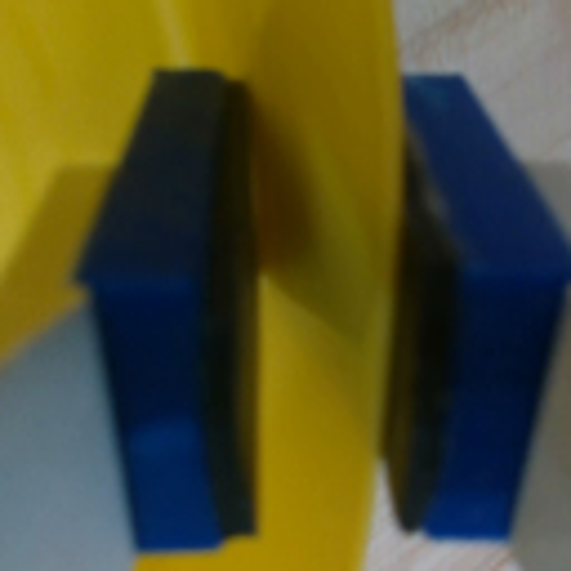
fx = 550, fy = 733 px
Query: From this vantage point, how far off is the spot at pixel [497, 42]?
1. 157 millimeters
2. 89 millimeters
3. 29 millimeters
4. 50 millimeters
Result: 1. 157 millimeters
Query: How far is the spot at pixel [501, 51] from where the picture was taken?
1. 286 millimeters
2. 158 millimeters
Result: 2. 158 millimeters
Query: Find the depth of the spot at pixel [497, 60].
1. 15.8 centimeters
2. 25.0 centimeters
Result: 1. 15.8 centimeters
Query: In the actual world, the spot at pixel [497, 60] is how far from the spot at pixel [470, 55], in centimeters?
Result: 0.8 centimeters
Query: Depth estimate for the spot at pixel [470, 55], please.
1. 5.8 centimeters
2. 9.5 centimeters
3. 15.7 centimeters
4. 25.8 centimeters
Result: 3. 15.7 centimeters
